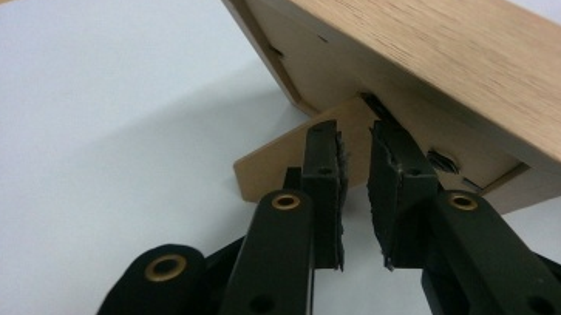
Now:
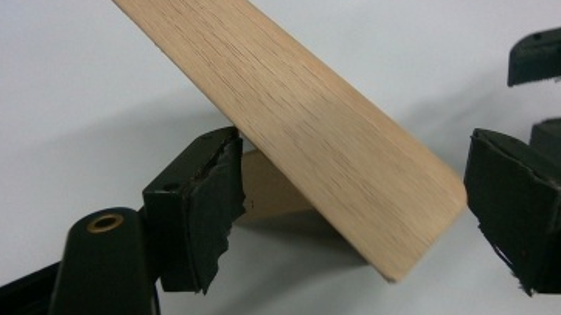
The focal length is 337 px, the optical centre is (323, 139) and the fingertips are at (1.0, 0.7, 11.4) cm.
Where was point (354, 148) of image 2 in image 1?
[510, 46]
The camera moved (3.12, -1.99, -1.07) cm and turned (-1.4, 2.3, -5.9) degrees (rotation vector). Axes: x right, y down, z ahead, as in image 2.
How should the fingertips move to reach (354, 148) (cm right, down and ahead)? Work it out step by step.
Match in image 1: (510, 46)
Lens distortion: small
Without the rotation = (510, 46) rotated by (1.4, -2.3, 5.9) degrees = (503, 58)
Disparity in x = 503 - 354 = 149 px
Pixels from centre = 503 - 323 = 180 px
Depth = (focal length * move right - pixels from centre * move ahead) / disparity = (337 * 3.12 - 180 * (-1.07)) / 149 = (1051.44 - (-192.6)) / 149 = 1244.04 / 149 = 8.3 cm
Right of the camera = (x - centre x) * depth / focal length = (354 - 323) * 8.3 / 337 = 0.8 cm
Down from the camera = (y - centre y) * depth / focal length = (148 - 139) * 8.3 / 337 = 0.2 cm
Offset = (right, down, depth) - fingertips = (0.8, 0.2, 8.3) - (1.0, 0.7, 11.4) = (-0.2, -0.5, -3.1) cm
Between the fingers? maybe
